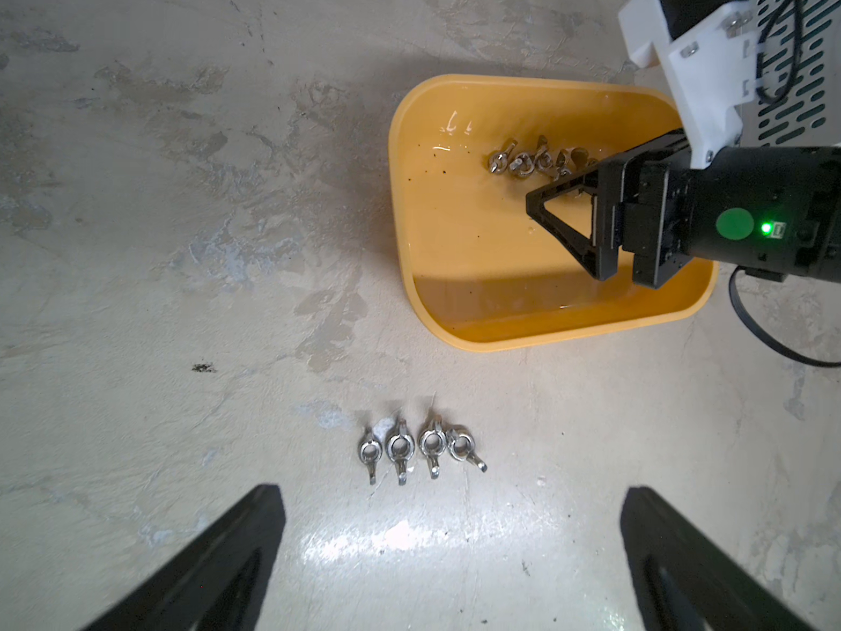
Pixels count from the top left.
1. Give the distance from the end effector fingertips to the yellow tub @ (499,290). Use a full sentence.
The gap between the jaw tips and the yellow tub is about 20.3cm.
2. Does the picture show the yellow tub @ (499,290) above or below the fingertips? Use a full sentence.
The yellow tub @ (499,290) appears above the fingertips in the picture.
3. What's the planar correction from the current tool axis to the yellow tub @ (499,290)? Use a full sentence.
The alignment correction needed for the yellow tub @ (499,290) in the gripper's frame is 3.2cm to the right and 3.4cm down.
